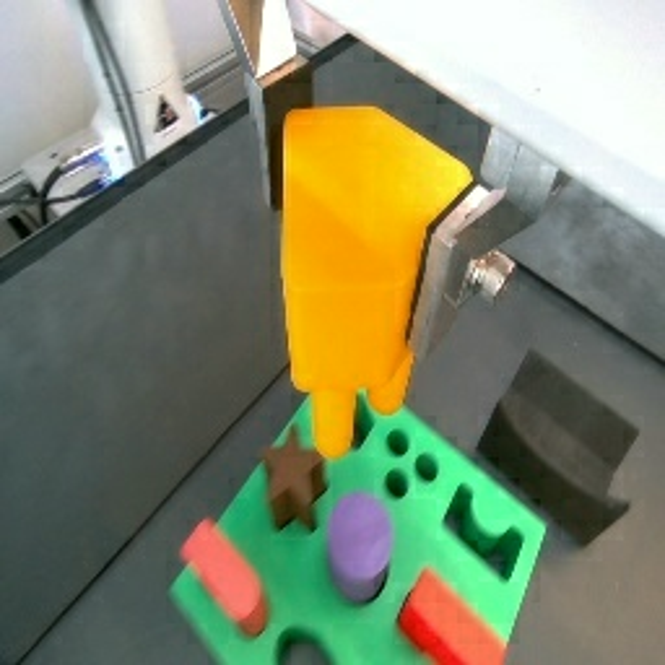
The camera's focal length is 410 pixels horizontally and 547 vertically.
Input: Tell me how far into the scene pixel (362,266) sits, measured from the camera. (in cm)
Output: 12.4 centimetres
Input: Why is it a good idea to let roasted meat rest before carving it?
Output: Resting helps the meat hold on to its juices when it is cut.
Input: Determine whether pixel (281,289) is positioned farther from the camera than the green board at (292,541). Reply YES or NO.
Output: YES
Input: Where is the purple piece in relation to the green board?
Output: In a hole in the green board
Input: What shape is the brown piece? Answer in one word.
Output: Star
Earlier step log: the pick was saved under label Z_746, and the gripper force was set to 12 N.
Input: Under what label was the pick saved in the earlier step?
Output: Z_746
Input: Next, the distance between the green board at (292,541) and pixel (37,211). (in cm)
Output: 64.9 centimetres
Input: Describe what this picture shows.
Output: A gripper holds an orange block with rounded prongs above a green board with cut-out holes and several colored pieces in it, with a dark grey curved block lying nearby.
